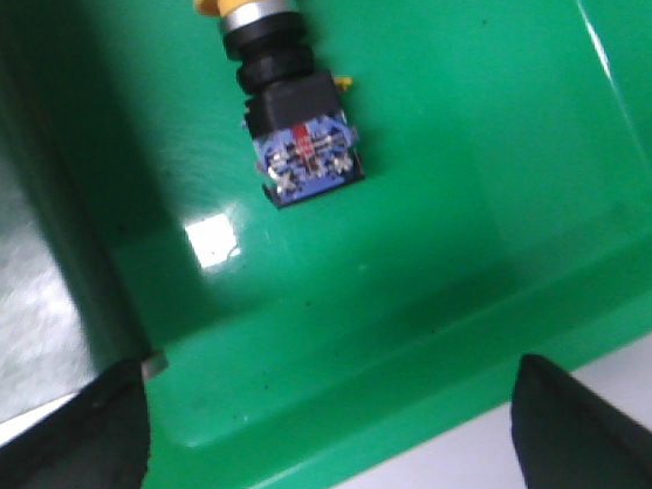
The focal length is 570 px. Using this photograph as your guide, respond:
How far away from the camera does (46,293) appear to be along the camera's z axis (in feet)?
0.52

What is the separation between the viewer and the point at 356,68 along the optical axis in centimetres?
23.1

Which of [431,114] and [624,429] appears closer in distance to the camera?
[624,429]

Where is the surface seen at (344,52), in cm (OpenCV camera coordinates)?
(0.7, -7.7, 23.1)

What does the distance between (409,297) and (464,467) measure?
0.07m

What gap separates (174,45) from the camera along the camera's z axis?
227 millimetres

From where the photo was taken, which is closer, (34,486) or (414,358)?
(34,486)

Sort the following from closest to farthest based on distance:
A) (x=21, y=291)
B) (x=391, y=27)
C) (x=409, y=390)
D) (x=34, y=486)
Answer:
(x=34, y=486), (x=21, y=291), (x=409, y=390), (x=391, y=27)

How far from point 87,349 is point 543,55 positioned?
0.664 feet

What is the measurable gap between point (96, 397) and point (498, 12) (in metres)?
0.21

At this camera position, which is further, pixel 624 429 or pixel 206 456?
pixel 206 456

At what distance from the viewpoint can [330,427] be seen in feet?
0.69

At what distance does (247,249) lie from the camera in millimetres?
229

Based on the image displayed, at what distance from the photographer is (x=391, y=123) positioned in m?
0.23

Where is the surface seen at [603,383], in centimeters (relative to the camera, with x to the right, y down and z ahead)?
(11.6, 5.8, 24.1)

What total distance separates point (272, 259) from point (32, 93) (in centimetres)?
10.1

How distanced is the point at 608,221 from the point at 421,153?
84mm

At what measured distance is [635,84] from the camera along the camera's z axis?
0.23 meters

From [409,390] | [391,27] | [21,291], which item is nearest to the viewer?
[21,291]

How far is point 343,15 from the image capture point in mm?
231

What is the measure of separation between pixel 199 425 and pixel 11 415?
0.277 ft

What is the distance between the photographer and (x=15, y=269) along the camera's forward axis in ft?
0.51

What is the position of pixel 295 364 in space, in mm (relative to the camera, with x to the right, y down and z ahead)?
(-12, 48, 231)
